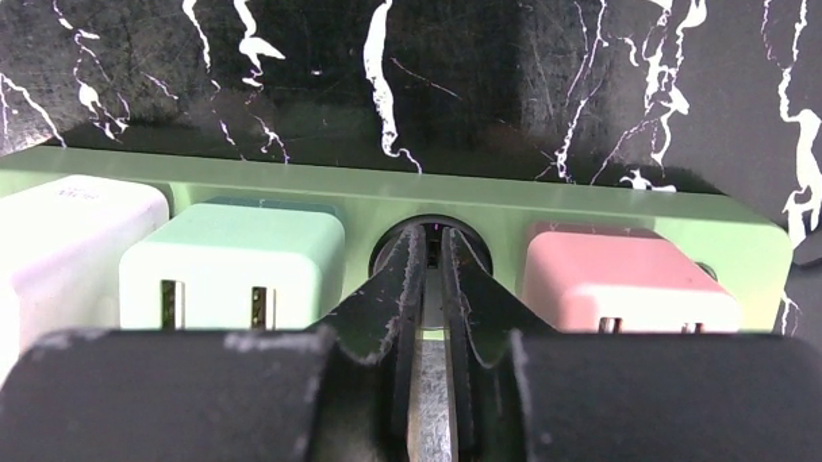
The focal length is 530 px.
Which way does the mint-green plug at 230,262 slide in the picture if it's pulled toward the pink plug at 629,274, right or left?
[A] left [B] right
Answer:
B
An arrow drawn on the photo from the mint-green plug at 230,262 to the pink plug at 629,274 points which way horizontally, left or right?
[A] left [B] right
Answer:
B
